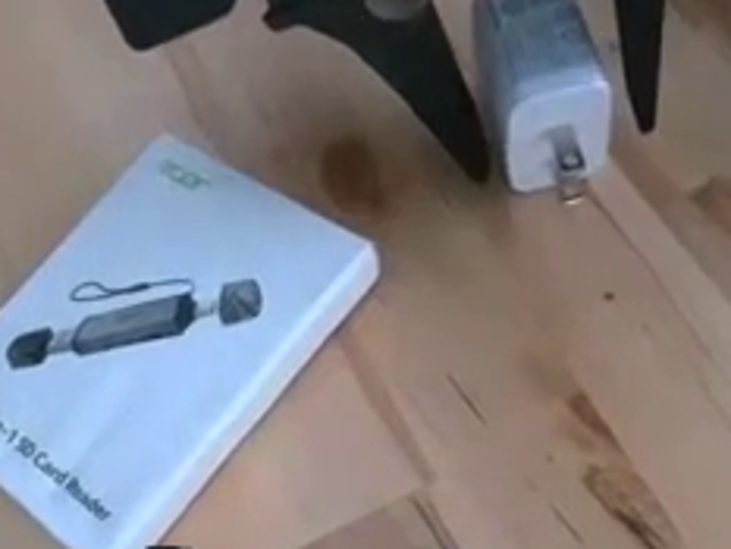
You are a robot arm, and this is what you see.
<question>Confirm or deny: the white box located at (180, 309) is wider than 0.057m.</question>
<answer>yes</answer>
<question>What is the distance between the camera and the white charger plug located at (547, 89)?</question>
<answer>10.0in from the camera.</answer>
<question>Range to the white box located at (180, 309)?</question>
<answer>That's 11.4in.</answer>
